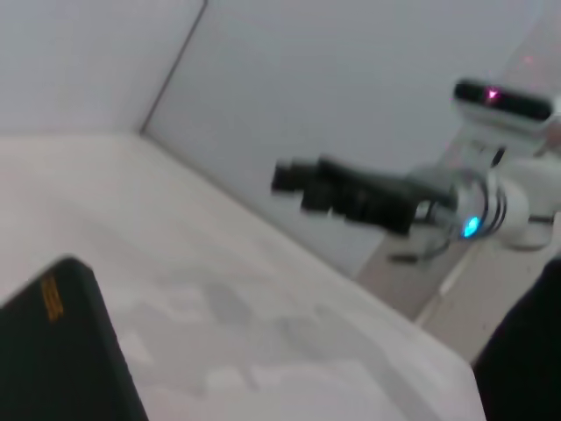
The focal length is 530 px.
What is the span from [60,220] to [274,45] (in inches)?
15.97

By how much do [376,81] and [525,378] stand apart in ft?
2.090

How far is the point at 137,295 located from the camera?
0.448 m

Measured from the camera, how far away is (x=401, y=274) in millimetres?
1659

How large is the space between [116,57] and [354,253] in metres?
0.426

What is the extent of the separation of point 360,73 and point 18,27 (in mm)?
420

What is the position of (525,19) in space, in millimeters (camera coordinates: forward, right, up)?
(639, 297, 230)

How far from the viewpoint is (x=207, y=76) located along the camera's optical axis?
2.619 feet

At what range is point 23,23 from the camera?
19.04 inches

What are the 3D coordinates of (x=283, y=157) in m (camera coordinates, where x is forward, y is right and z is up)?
(0.796, 0.013, 0.083)

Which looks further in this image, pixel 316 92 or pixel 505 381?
pixel 505 381

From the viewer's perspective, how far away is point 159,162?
0.779 meters

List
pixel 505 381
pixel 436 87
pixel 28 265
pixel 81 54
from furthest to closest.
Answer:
pixel 505 381
pixel 436 87
pixel 81 54
pixel 28 265

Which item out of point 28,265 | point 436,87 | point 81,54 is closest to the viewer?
point 28,265

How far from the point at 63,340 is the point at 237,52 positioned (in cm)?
60.2

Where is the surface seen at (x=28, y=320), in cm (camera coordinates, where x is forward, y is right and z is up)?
(26.4, -12.0, -5.3)

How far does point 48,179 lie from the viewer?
0.541 m

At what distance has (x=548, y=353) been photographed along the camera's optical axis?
3.109 feet

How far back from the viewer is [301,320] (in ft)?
1.911

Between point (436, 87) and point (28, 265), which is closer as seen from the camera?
point (28, 265)

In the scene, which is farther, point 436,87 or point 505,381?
point 505,381

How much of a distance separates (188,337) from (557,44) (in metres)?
1.606

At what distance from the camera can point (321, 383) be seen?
488 millimetres
